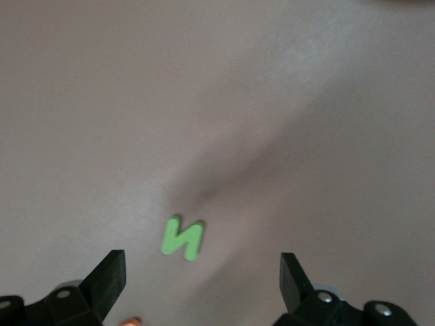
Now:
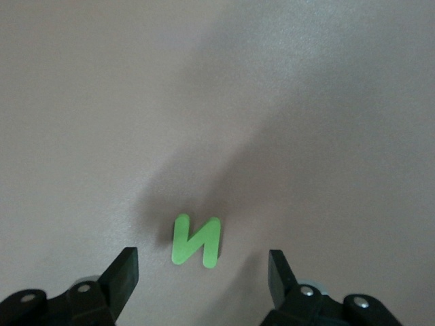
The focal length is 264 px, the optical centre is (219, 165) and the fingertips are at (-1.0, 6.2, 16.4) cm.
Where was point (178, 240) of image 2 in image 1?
[168, 235]
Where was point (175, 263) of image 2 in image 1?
[162, 253]
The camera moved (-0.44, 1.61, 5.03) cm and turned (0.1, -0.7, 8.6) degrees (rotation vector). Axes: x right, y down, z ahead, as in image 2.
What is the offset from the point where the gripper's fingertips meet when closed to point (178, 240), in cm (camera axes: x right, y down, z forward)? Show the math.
Match in image 1: (168, 235)
Lens distortion: small
Corrected for the turn = (168, 235) rotated by (-0.1, 0.7, -8.6) degrees = (182, 242)
Shift in x = 182 - 178 = 4 px, too small to triangulate
Estimated depth ≈ 17.1 cm
Right of the camera = (x - centre x) · depth / focal length = (178 - 219) · 17.1 / 264 = -2.7 cm
Down from the camera = (y - centre y) · depth / focal length = (240 - 165) · 17.1 / 264 = 4.9 cm
Offset = (right, down, depth) - fingertips = (-2.7, 4.9, 17.1) - (-1.0, 6.2, 16.4) = (-1.7, -1.3, 0.7) cm
Would the fingertips close on that exact spot? maybe
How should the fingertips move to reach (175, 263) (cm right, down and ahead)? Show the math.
Match in image 1: (162, 253)
Lens distortion: small
Corrected for the turn = (162, 253) rotated by (-0.1, 0.7, -8.6) degrees = (179, 261)
Shift in x = 179 - 175 = 4 px, too small to triangulate
Estimated depth ≈ 17.3 cm
Right of the camera = (x - centre x) · depth / focal length = (175 - 219) · 17.3 / 264 = -2.9 cm
Down from the camera = (y - centre y) · depth / focal length = (263 - 165) · 17.3 / 264 = 6.4 cm
Offset = (right, down, depth) - fingertips = (-2.9, 6.4, 17.3) - (-1.0, 6.2, 16.4) = (-1.9, 0.2, 0.9) cm
Would the fingertips close on that exact spot? maybe
